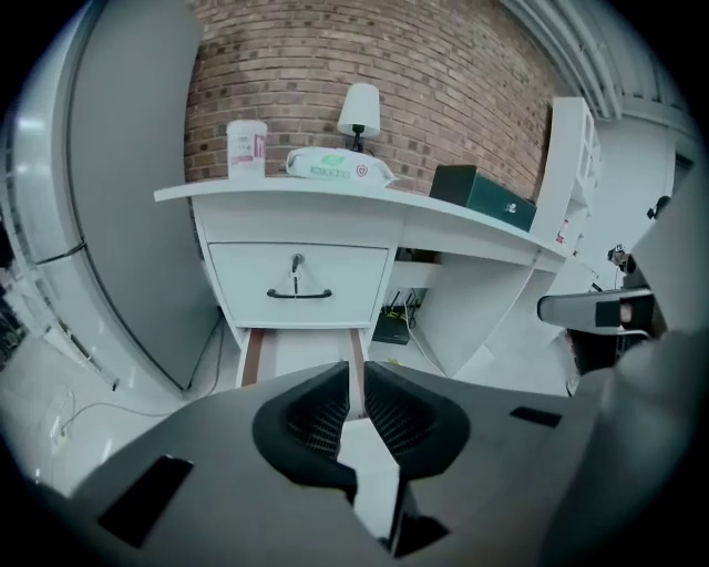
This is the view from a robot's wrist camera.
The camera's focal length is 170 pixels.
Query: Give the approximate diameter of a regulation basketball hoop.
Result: About 46 cm (18 inches)
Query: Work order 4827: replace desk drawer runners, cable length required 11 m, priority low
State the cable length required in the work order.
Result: 11 m
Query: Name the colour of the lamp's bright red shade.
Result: The lampshade is white, not red
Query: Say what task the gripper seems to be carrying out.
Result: Opening or closing a desk drawer
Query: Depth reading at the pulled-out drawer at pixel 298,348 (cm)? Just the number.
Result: 47.9
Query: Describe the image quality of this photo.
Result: The view has strong fisheye distortion with dark corners, and it looks slightly soft.
